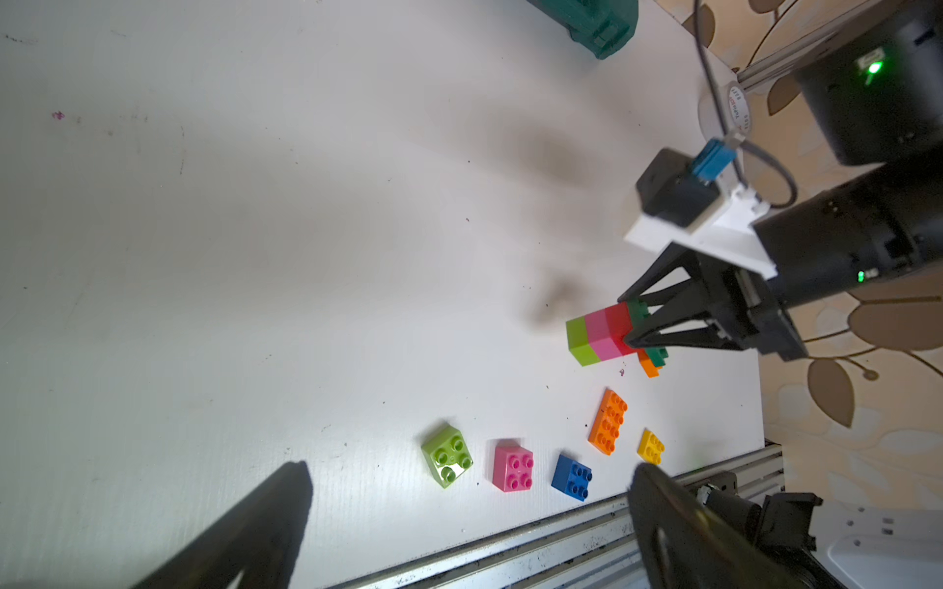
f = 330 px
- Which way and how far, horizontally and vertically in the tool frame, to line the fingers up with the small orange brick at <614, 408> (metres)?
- right: 0.173 metres and down: 0.202 metres
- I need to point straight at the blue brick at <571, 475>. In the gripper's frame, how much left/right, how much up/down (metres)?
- right: 0.105 metres and down: 0.219 metres
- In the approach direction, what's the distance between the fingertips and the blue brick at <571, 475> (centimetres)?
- 15.8 centimetres
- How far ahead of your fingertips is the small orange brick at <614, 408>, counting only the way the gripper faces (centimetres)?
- 22.8 centimetres
